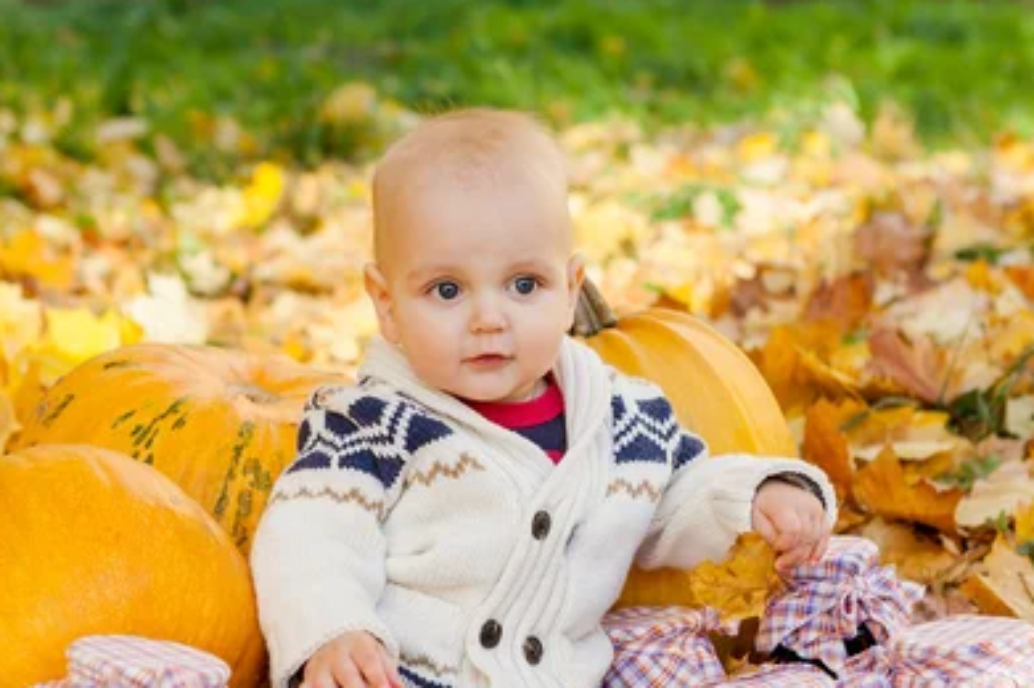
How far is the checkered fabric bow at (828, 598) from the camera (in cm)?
248.4
